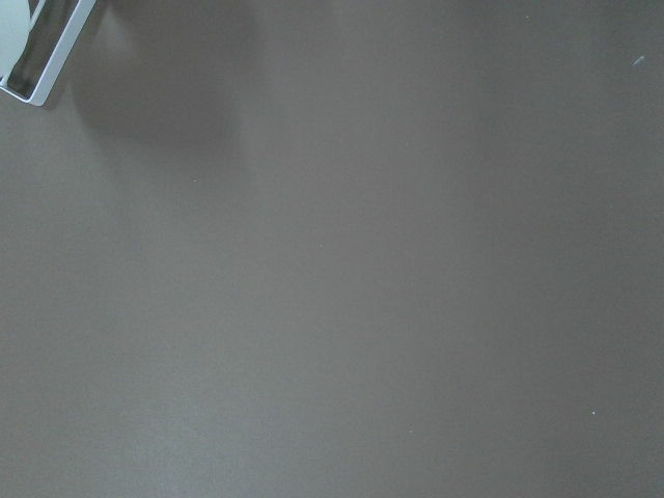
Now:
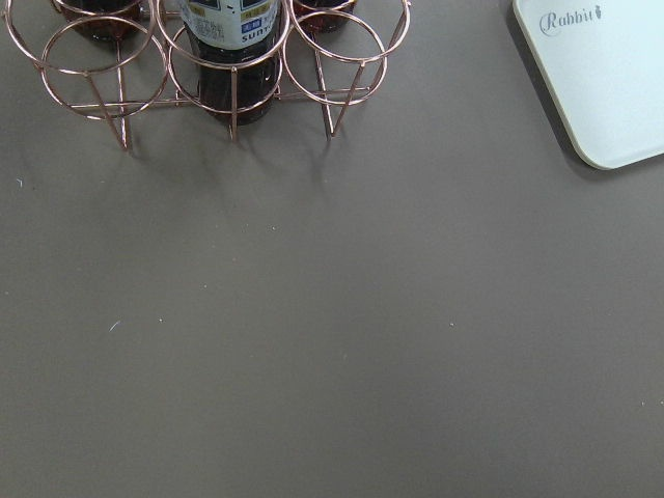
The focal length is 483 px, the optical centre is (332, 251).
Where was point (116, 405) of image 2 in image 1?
[634, 148]
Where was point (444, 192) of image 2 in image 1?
out of view
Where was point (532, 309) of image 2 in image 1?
out of view
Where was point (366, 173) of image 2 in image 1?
out of view
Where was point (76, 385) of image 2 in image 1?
[594, 123]
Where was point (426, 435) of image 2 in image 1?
out of view
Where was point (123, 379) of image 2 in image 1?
[643, 121]
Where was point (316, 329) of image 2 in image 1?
out of view
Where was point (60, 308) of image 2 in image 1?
[580, 37]
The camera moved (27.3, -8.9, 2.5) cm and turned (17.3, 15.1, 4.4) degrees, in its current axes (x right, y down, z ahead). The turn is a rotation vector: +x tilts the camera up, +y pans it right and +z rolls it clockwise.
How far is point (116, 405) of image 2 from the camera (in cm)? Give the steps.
Same point in image 1: (634, 148)
Lens distortion: small
With the camera's turn undone = (634, 148) rotated by (-17.3, -15.1, -4.4) degrees = (472, 284)
Disparity in x = 472 - 116 = 356 px
Pixels from centre = 472 - 332 = 140 px
Depth = (focal length * move right - pixels from centre * move ahead) / disparity = (483 * 27.3 - 140 * 2.5) / 356 = (13185.9 - 350) / 356 = 12835.9 / 356 = 36.1 cm
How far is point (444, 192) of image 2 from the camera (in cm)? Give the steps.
Same point in image 1: out of view, so can't triangulate
Depth: about 45.3 cm
